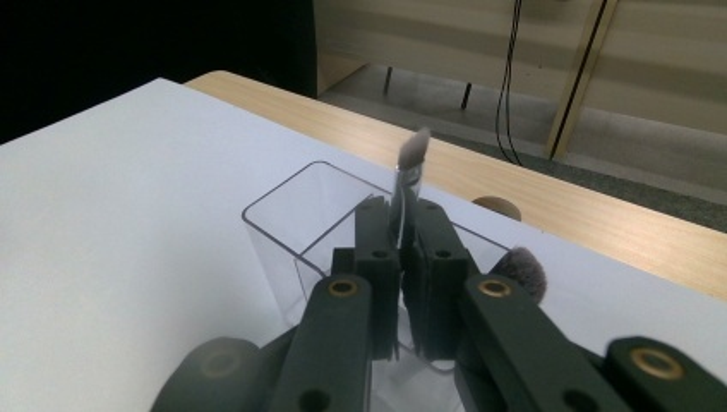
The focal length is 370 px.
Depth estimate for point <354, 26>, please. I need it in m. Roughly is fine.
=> Looks like 1.6 m.
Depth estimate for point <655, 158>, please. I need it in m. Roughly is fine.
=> Looks like 1.4 m.
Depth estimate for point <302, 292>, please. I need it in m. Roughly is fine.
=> Looks like 0.2 m.
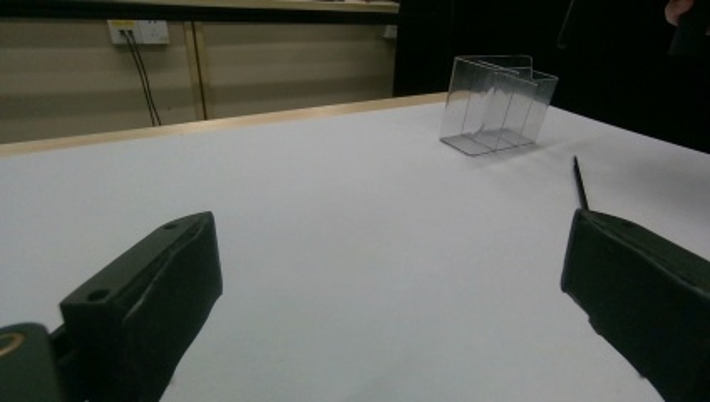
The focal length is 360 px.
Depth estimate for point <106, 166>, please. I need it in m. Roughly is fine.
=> Looks like 0.3 m.
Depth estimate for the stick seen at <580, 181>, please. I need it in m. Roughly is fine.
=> Looks like 0.4 m.
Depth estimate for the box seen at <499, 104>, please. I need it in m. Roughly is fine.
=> Looks like 0.4 m.
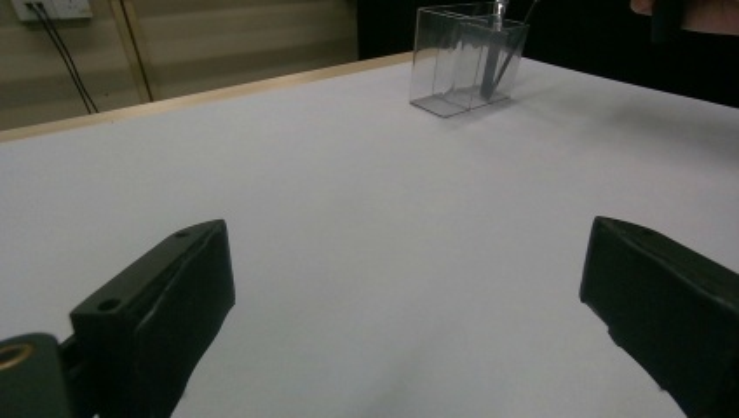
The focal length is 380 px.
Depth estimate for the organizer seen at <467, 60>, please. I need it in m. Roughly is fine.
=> Looks like 0.4 m.
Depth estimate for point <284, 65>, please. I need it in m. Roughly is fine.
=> Looks like 1.7 m.
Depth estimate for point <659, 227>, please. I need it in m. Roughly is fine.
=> Looks like 0.3 m.
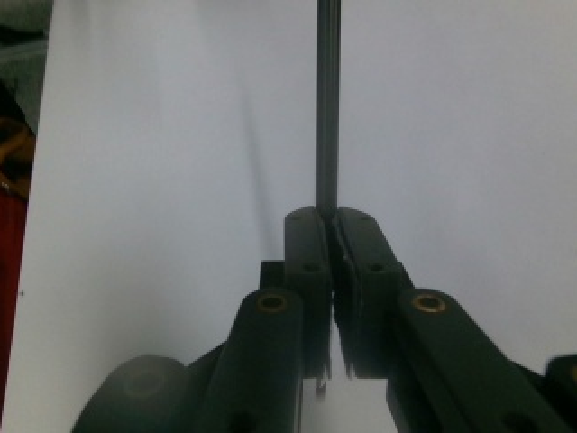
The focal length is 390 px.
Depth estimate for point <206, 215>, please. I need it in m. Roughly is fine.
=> Looks like 0.2 m.
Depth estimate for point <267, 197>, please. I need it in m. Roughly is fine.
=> Looks like 0.2 m.
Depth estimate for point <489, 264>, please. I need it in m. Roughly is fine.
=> Looks like 0.2 m.
